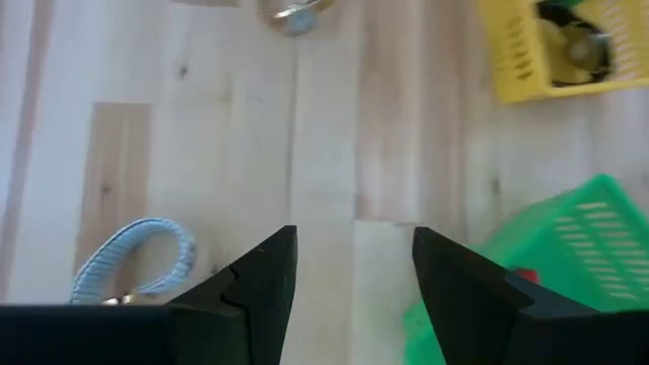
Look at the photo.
If you cut the photo in half but wanted to keep the part of the yellow basket at (521,51), which half would you throw away, right or left? Left
If this photo were cropped to just its left half, would most of the yellow basket at (521,51) survive the crop? No
